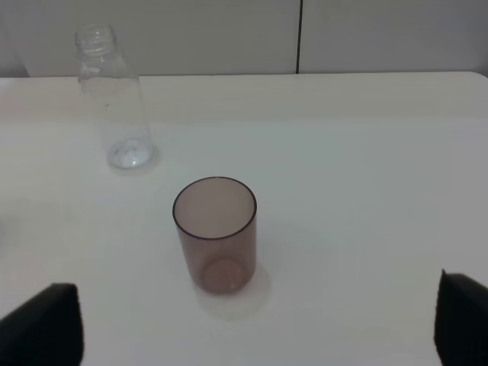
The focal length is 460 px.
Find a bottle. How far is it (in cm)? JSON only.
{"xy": [110, 88], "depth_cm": 49.6}
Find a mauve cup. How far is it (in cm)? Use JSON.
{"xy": [214, 210], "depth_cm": 42.0}
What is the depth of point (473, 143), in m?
0.578
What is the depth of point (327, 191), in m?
0.524
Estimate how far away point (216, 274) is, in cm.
39.2
